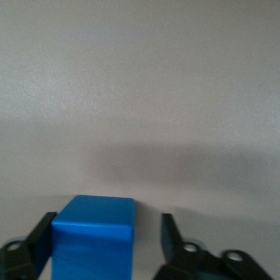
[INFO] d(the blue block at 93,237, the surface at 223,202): 10.1 cm
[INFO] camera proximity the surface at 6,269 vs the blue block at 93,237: The surface at 6,269
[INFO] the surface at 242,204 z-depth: 17.4 cm
